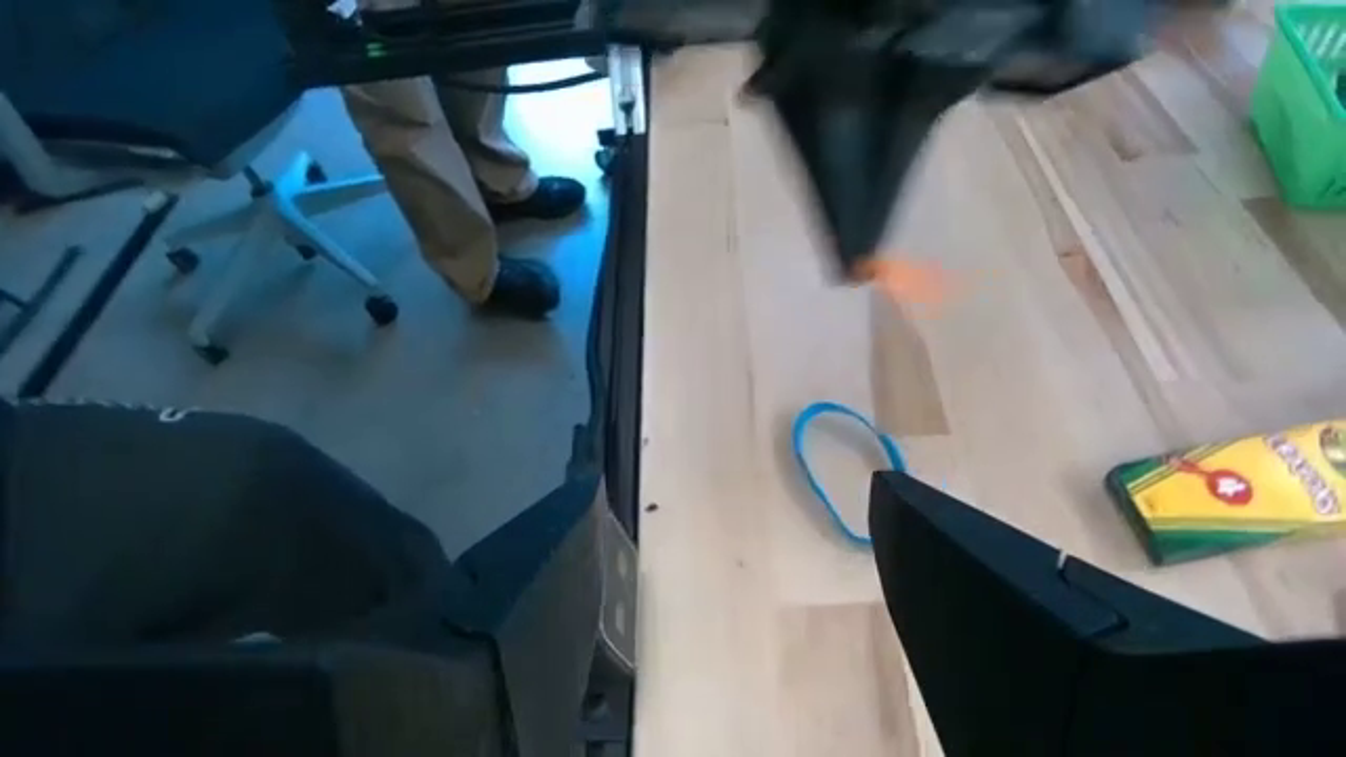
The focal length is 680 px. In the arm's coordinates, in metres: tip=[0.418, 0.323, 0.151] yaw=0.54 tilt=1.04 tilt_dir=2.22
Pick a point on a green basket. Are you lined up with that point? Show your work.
Green basket: at (1296, 106)
Where the gripper would land, going straight down: (798, 718)
Error right in the picture ≈ 0.277 m
Error up in the picture ≈ 0.270 m
Picture right, in the arm's axes = (cos(yaw), sin(yaw)) = (cos(0.54), sin(0.54)) = (0.858, 0.514)
Picture up, in the arm's axes = (-sin(yaw), cos(yaw)) = (-0.514, 0.858)
Move = error right × picture right + error up × picture up = 0.277 × (0.858, 0.514) + 0.270 × (-0.514, 0.858) = (0.099, 0.374) m
New position = tip + move = (0.418, 0.323) + (0.099, 0.374) = (0.517, 0.697) m
Length of the move = √(0.099² + 0.374²) = 0.387 m
Lined up (within 0.02 m)? 0.387 ≥ 0.02, so no
